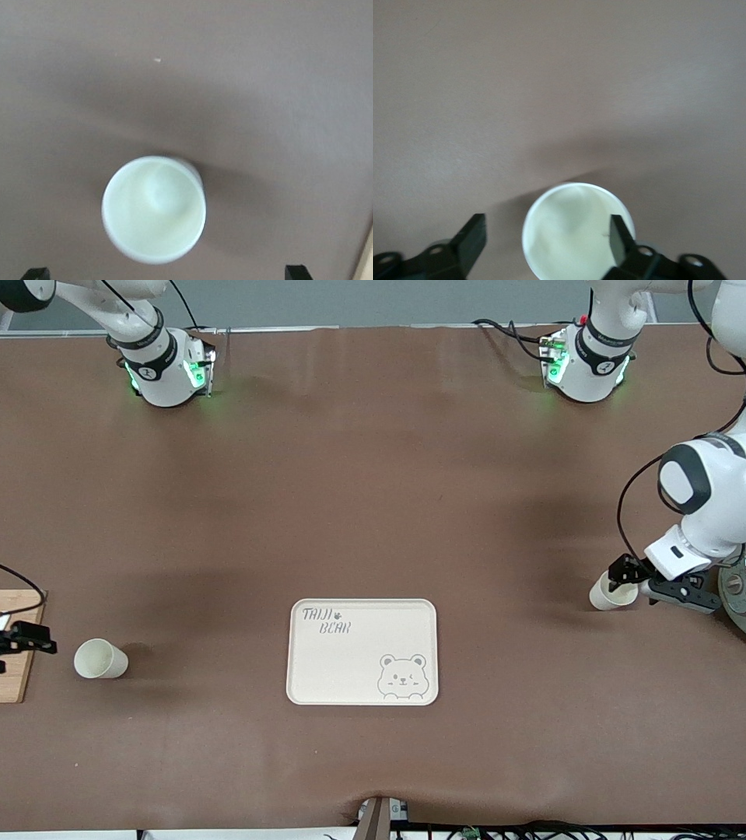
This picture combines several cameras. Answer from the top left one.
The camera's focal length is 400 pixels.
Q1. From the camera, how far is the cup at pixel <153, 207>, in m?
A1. About 0.356m

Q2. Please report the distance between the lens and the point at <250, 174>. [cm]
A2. About 35.6cm

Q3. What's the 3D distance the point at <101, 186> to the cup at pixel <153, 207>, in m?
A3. About 0.058m

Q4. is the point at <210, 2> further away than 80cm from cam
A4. No

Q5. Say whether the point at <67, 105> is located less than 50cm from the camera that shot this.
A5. Yes

